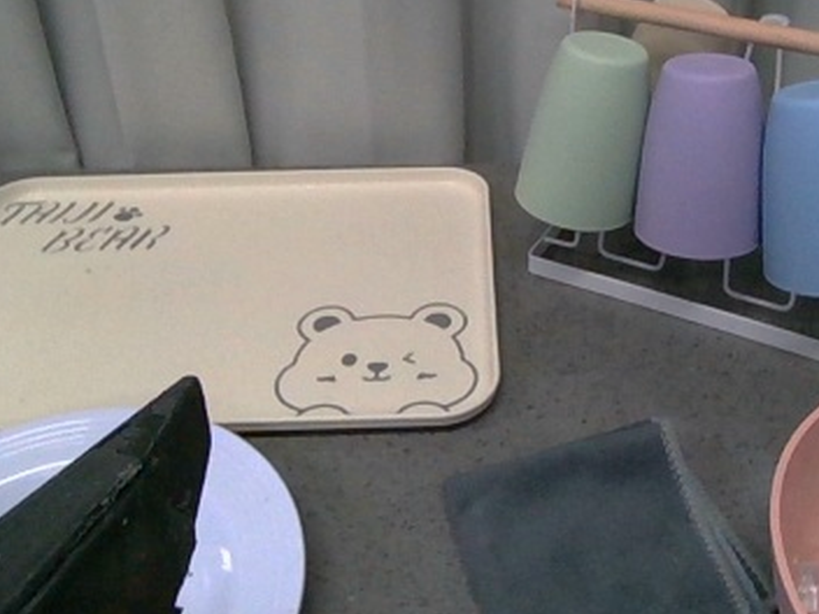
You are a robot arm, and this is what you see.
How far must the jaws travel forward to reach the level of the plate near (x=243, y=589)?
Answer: Ignoring sideways offset, the plate near (x=243, y=589) is ahead of the fingertips along the gripper's pointing direction by 7.0 in.
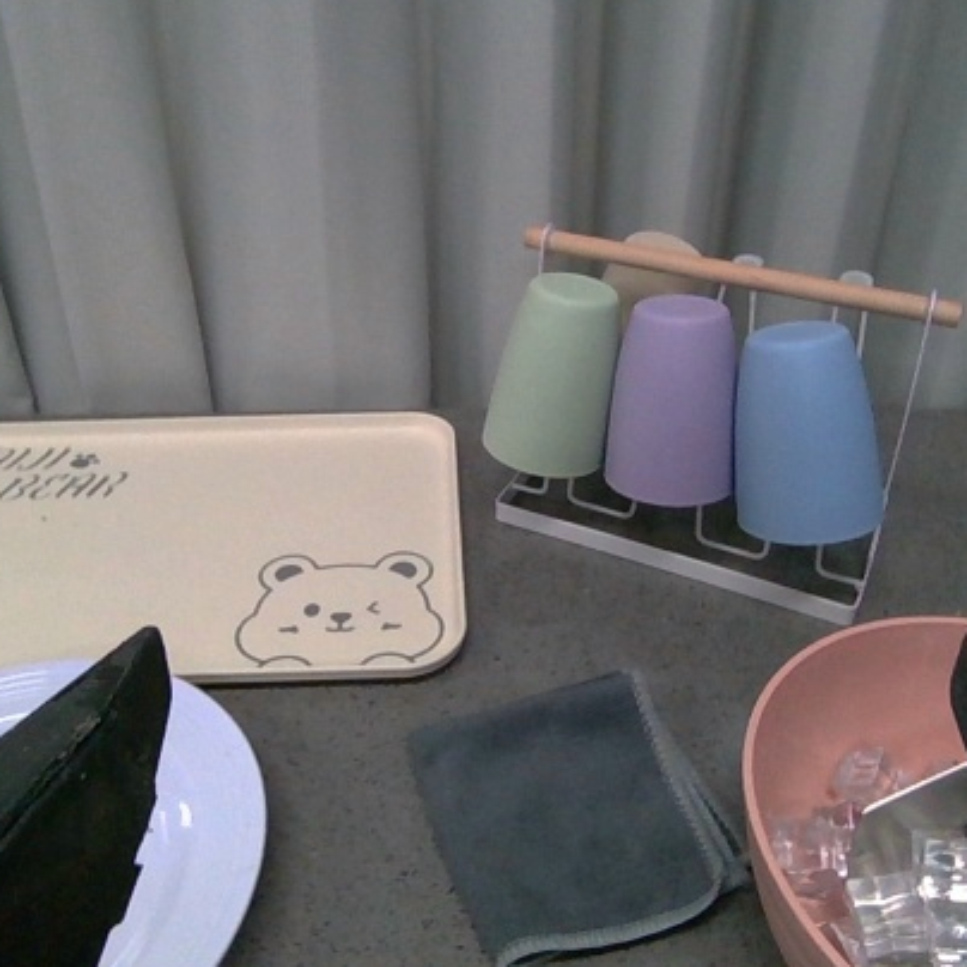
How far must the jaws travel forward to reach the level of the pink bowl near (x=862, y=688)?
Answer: Ignoring sideways offset, the pink bowl near (x=862, y=688) is ahead of the fingertips along the gripper's pointing direction by 8.7 in.
